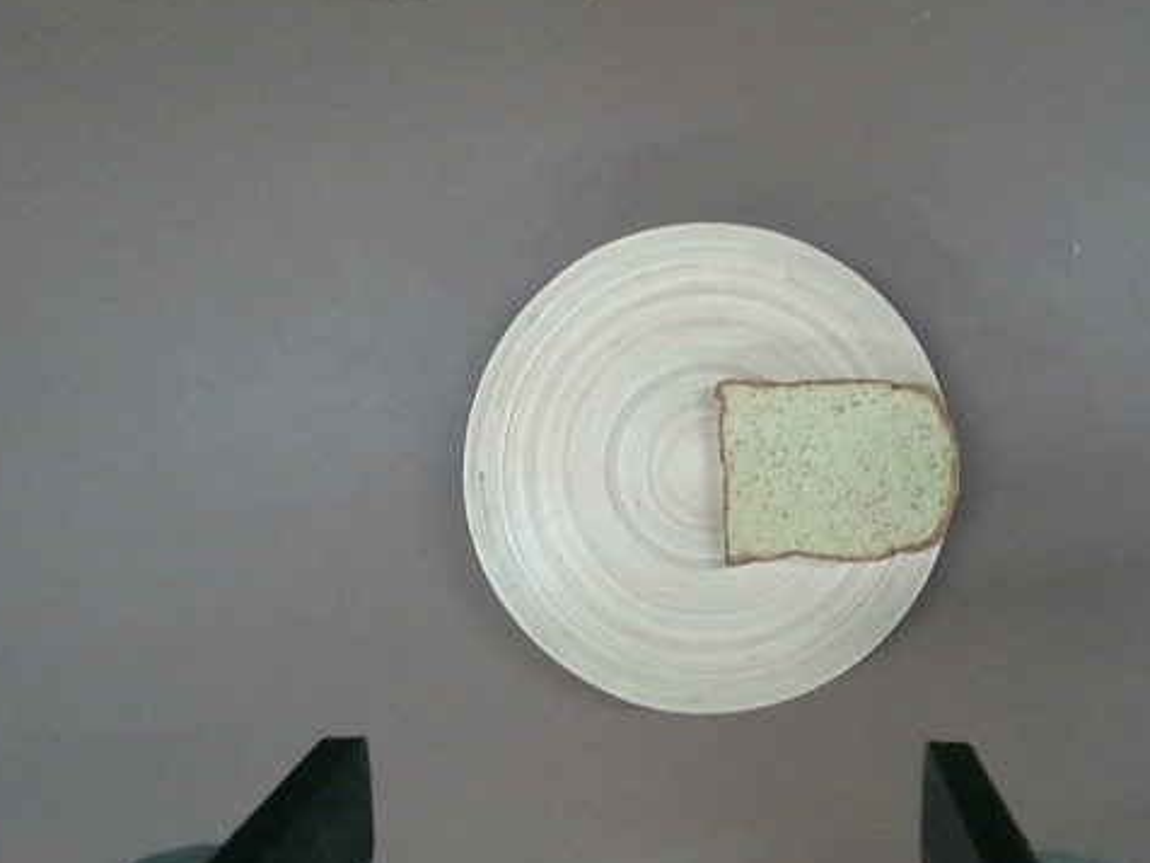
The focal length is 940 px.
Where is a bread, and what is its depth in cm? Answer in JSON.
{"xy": [839, 467], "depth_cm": 56.9}
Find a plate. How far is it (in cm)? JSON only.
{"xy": [593, 479], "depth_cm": 60.5}
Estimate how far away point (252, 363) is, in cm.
61.9
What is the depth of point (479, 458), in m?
0.586
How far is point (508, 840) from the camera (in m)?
0.629
